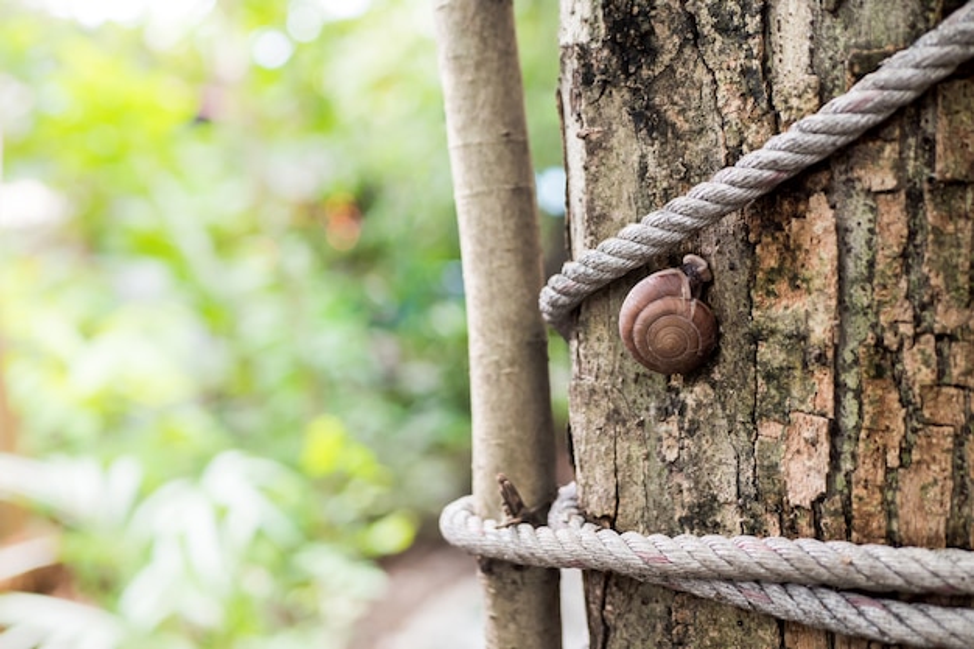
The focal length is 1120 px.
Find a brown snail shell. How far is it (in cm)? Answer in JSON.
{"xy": [669, 319], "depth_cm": 28.0}
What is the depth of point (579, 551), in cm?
29.8
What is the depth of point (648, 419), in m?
0.301
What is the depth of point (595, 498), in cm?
31.5
